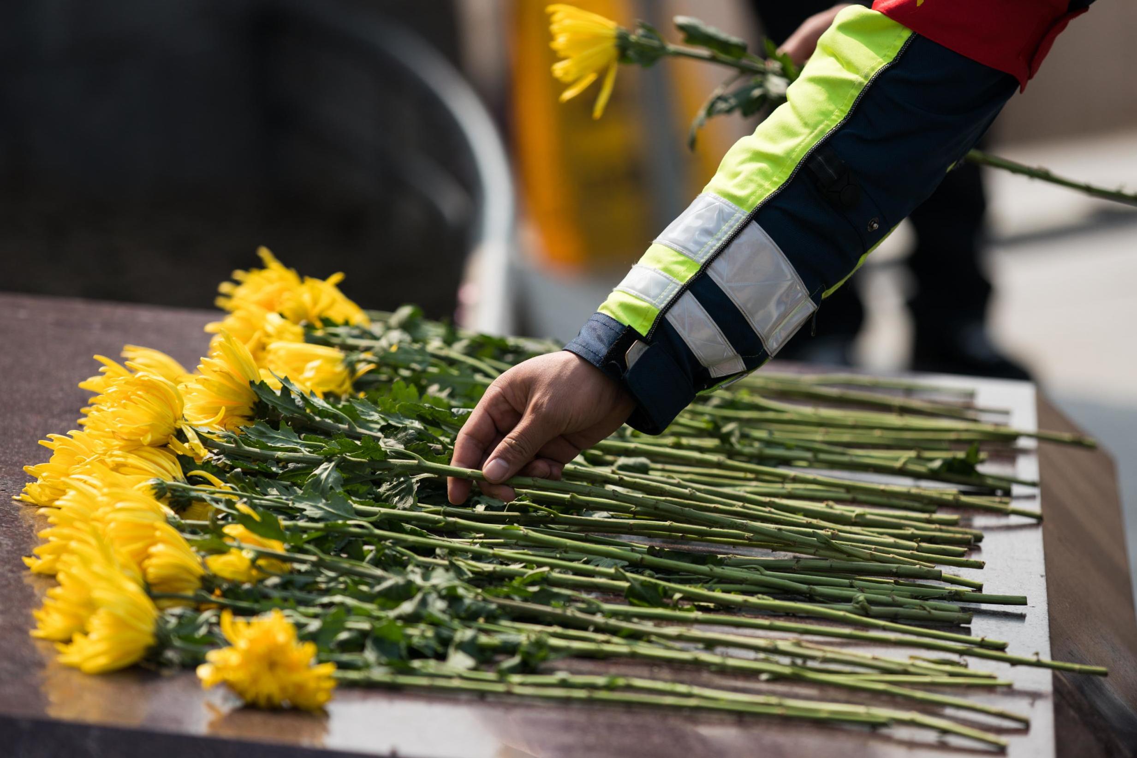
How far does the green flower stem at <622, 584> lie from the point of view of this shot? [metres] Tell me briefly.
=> From the lens, the green flower stem at <622, 584> is about 1.147 m away.
